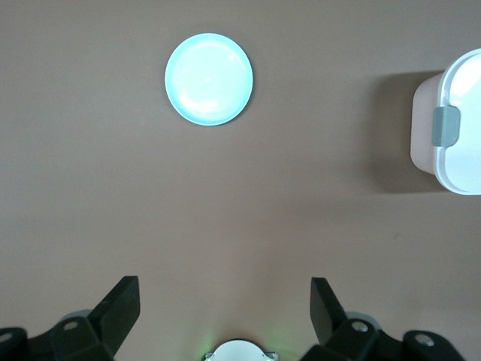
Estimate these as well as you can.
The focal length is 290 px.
If you measured from the camera, would the white box seen at x=454, y=128 or the empty light blue plate seen at x=210, y=79 be closer?
=> the white box
I'm wondering whether the empty light blue plate seen at x=210, y=79 is less wide than 3in. Return a boolean.
=> false
